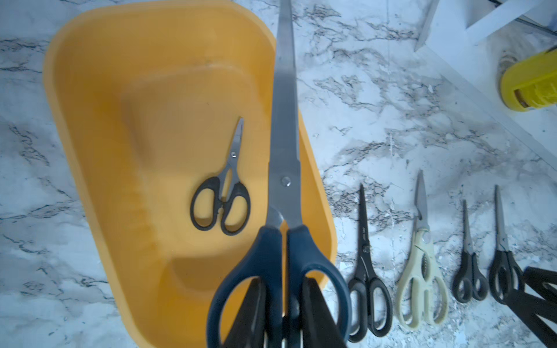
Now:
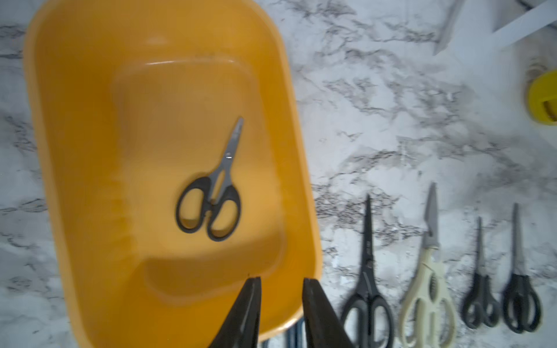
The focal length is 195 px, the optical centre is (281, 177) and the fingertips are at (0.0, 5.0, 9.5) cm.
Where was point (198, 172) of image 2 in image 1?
[206, 173]
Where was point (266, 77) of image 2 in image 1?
[262, 79]
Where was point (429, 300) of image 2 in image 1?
[422, 279]
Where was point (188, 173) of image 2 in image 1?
[197, 175]
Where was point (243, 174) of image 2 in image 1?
[248, 171]
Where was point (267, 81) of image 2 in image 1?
[263, 82]
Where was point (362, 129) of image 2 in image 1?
[352, 123]
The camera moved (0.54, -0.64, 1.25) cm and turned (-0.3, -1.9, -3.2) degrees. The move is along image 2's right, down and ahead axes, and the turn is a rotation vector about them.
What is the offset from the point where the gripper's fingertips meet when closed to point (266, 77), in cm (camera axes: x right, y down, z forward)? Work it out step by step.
In image 1: (262, 79)
Lens distortion: small
Corrected for the turn = (262, 79) rotated by (0.3, 1.9, 3.2) degrees = (274, 77)
Disparity in x = 274 - 266 = 8 px, too small to triangulate
Depth by eye ≈ 18.4 cm
Right of the camera ≈ -1.4 cm
Down from the camera ≈ -8.8 cm
Offset = (right, down, depth) - fingertips = (-1.4, -8.8, 18.4) - (0.0, 5.0, 9.5) = (-1.4, -13.8, 8.9) cm
Is that point where the fingertips would close? no
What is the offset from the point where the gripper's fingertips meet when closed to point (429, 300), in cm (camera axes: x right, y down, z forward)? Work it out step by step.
In image 1: (422, 279)
Lens distortion: small, but non-square pixels can throw off triangulation
Depth by eye ≈ 24.3 cm
Right of the camera ≈ 18.5 cm
Down from the camera ≈ 14.4 cm
Offset = (right, down, depth) - fingertips = (18.5, 14.4, 24.3) - (0.0, 5.0, 9.5) = (18.5, 9.4, 14.8) cm
Is that point where the fingertips would close? no
